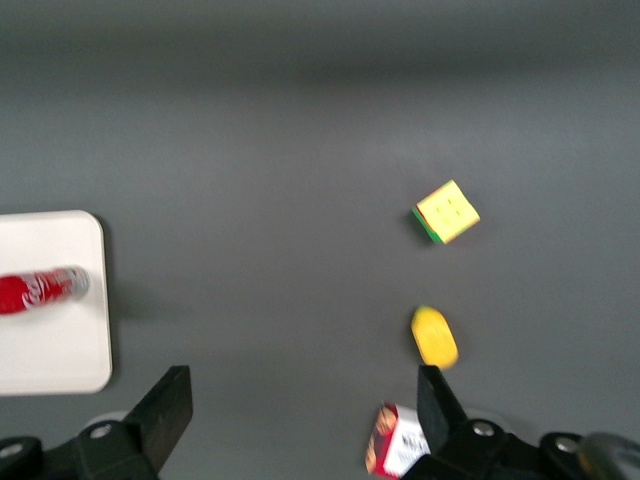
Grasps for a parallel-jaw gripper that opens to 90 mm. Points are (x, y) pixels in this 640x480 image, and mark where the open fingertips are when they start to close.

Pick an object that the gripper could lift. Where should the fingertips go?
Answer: [[407, 343], [453, 326]]

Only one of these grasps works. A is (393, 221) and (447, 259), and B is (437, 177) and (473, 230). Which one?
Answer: B

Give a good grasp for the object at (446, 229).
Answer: [[421, 187], [460, 240]]

